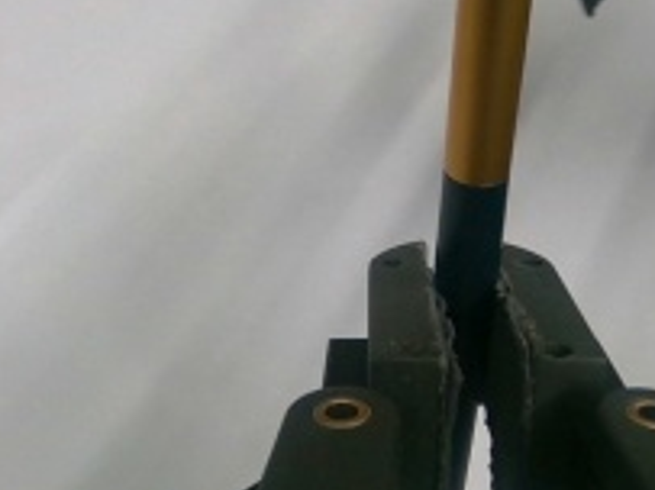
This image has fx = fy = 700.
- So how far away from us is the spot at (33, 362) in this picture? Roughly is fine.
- Roughly 21 cm from the viewpoint.
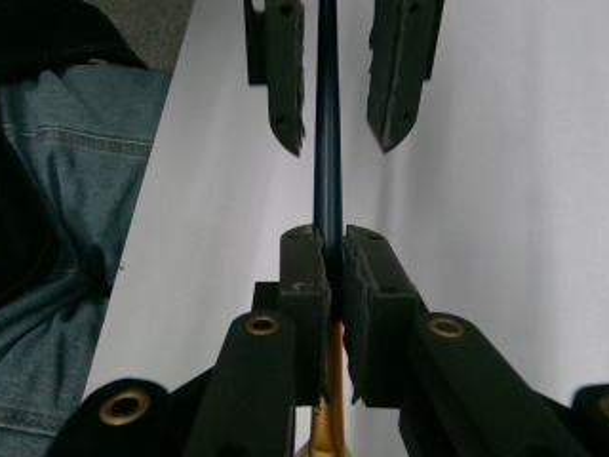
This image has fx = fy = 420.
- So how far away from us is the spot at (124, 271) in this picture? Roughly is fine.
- Roughly 20 cm from the viewpoint.
